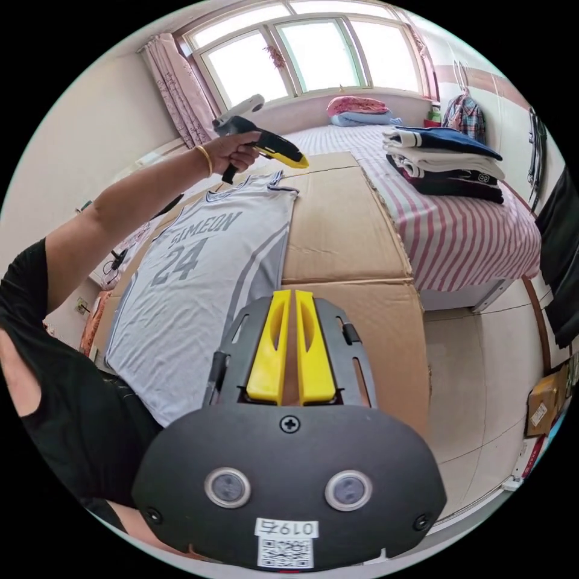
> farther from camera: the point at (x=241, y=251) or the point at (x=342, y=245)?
the point at (x=241, y=251)
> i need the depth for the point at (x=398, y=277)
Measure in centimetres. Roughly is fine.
21 cm
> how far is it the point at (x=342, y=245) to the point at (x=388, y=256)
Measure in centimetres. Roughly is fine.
8 cm
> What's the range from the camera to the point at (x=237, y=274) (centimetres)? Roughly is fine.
30 cm
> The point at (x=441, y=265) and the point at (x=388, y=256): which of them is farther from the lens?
the point at (x=441, y=265)
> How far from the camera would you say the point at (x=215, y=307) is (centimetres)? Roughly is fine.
28 cm
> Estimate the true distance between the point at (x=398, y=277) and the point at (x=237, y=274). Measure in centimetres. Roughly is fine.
27 cm
